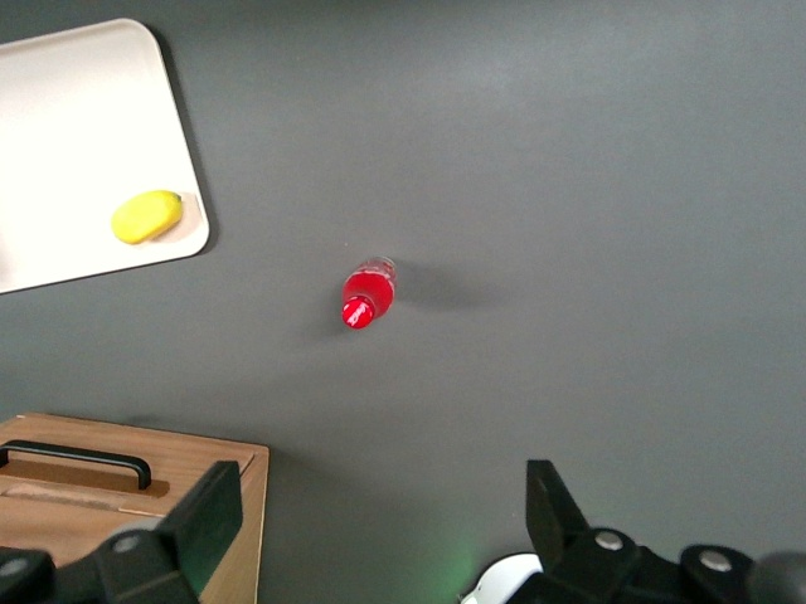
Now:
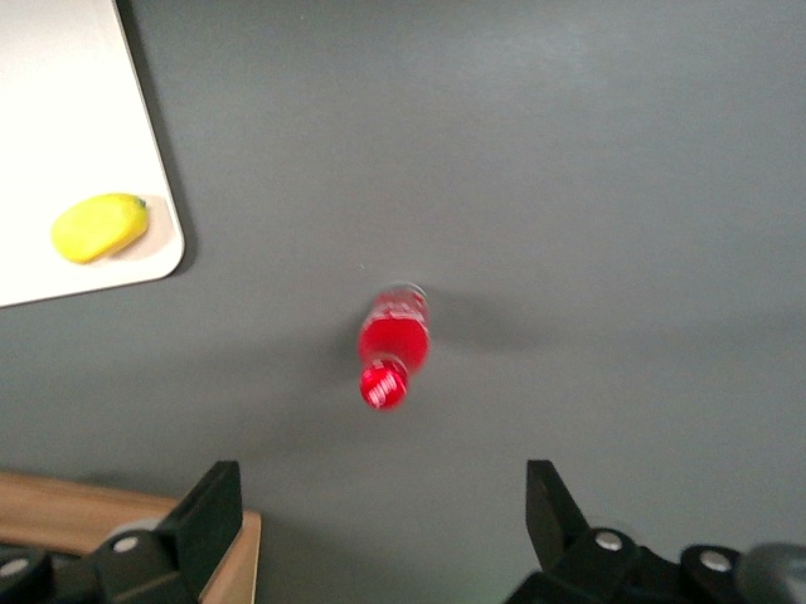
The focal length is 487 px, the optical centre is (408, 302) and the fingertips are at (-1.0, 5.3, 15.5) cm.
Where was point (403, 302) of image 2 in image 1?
[375, 267]
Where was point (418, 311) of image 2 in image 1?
[387, 273]
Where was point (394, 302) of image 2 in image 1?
[369, 268]
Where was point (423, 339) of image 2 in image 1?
[388, 291]
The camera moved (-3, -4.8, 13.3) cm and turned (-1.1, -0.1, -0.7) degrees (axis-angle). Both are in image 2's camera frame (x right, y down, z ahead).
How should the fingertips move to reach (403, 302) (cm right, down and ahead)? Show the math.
Same point in image 1: (375, 267)
Lens distortion: small
Corrected for the turn = (375, 267) rotated by (1.1, 0.1, 0.7) degrees = (376, 257)
Disparity in y = 257 - 302 = -45 px
Pixels from centre = 257 - 302 = -45 px
Depth = (focal length * move down - pixels from centre * move ahead) / disparity = (487 * (-4.8) - (-45) * 13.3) / (-45) = (-2337.6 - (-598.5)) / (-45) = -1739.1 / (-45) = 38.6 cm
Right of the camera = (x - centre x) * depth / focal length = (403 - 408) * 38.6 / 487 = -0.4 cm
Down from the camera = (y - centre y) * depth / focal length = (302 - 302) * 38.6 / 487 = 0.0 cm
From the fingertips = (right, down, depth) - fingertips = (-0.4, 0.0, 38.6) - (-1.0, 5.3, 15.5) = (0.6, -5.3, 23.1) cm
Would closing now pinch that exact spot? no
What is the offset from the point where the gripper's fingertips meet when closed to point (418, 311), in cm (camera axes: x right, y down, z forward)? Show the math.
Same point in image 1: (387, 273)
Lens distortion: small
Corrected for the turn = (387, 273) rotated by (1.1, 0.1, 0.7) degrees = (388, 263)
Disparity in y = 263 - 311 = -48 px
Pixels from centre = 263 - 302 = -39 px
Depth = (focal length * move down - pixels from centre * move ahead) / disparity = (487 * (-4.8) - (-39) * 13.3) / (-48) = (-2337.6 - (-518.7)) / (-48) = -1818.9 / (-48) = 37.9 cm
Right of the camera = (x - centre x) * depth / focal length = (418 - 408) * 37.9 / 487 = 0.8 cm
Down from the camera = (y - centre y) * depth / focal length = (311 - 302) * 37.9 / 487 = 0.7 cm
From the fingertips = (right, down, depth) - fingertips = (0.8, 0.7, 37.9) - (-1.0, 5.3, 15.5) = (1.8, -4.6, 22.4) cm
Would closing now pinch that exact spot? no
